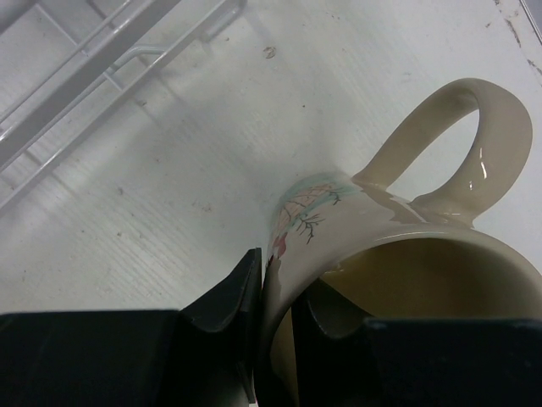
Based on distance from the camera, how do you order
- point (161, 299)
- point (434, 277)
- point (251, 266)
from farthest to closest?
point (161, 299), point (434, 277), point (251, 266)

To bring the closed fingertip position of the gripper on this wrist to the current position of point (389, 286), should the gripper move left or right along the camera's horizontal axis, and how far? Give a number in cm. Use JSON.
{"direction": "right", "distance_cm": 5.6}

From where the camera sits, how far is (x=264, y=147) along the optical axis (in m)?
0.214

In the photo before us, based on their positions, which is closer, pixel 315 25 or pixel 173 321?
pixel 173 321

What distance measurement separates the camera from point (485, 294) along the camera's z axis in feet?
0.415

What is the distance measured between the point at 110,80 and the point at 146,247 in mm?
102

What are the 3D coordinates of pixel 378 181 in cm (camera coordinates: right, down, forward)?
(5.1, -1.4, 16.8)

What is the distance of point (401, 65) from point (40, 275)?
0.267 meters

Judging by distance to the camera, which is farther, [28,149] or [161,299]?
[161,299]

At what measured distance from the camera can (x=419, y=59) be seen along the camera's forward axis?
0.725 ft

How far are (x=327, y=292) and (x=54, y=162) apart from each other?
7.17 inches

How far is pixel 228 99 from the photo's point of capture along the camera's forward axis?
204 mm

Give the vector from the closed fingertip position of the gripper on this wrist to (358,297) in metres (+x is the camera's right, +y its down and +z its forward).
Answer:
(0.042, 0.027, 0.018)

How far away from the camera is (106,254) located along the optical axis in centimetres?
20.9

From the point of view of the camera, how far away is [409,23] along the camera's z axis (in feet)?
0.704

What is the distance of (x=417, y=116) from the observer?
0.479 feet

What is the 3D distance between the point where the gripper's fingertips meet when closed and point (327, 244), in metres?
0.047

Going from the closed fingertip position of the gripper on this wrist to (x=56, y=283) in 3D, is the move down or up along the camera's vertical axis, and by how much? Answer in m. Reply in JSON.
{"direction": "down", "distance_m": 0.029}

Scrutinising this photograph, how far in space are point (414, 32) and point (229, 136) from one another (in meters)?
0.139

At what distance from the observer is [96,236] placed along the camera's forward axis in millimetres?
206

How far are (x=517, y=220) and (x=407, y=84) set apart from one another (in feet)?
0.482

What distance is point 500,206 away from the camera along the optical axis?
0.260 m

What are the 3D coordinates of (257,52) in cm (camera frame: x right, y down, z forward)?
(-1.2, -9.5, 20.1)

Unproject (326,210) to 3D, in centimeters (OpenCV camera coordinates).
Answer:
(2.0, 0.1, 13.6)

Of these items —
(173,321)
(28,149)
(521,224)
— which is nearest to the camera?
(173,321)

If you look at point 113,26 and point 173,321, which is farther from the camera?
point 113,26

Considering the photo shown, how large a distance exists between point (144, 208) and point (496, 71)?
0.259 meters
